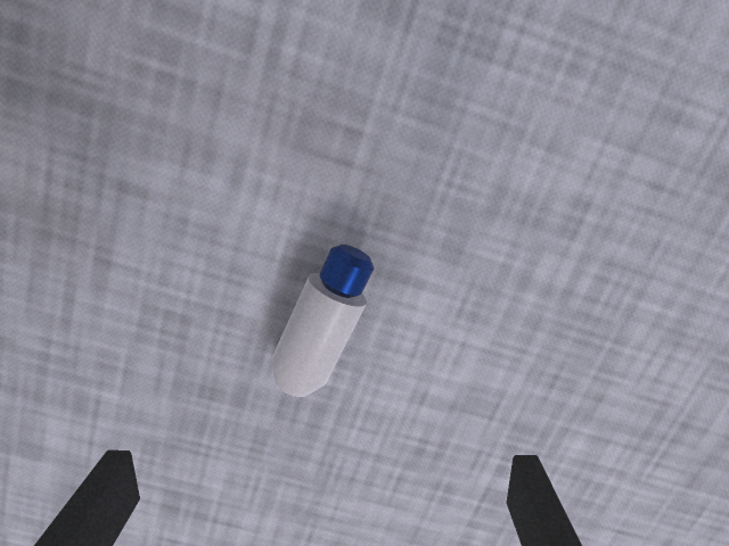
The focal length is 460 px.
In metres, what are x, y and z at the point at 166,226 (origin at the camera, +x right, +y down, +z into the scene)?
(-0.067, -0.016, 0.156)

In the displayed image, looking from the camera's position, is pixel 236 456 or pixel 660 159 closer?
pixel 660 159

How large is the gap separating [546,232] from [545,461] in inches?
3.82

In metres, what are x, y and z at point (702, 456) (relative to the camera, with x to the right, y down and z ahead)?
(0.139, 0.076, 0.188)

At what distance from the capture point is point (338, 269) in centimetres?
14.3

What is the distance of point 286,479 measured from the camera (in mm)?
190

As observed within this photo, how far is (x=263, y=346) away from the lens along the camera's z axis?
0.560 ft

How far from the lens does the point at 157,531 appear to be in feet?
0.65

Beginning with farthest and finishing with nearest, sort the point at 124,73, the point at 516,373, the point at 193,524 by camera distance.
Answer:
1. the point at 193,524
2. the point at 516,373
3. the point at 124,73

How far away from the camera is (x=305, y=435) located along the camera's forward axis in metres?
0.18

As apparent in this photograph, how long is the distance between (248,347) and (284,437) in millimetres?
42

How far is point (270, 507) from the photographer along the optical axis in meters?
0.20

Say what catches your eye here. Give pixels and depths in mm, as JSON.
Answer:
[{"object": "plug", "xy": [321, 322], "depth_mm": 145}]

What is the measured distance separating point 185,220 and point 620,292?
0.15 meters

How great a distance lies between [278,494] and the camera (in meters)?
0.19

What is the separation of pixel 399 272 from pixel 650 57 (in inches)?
4.04

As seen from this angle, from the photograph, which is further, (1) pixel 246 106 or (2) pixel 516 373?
(2) pixel 516 373

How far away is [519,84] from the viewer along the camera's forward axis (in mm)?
143
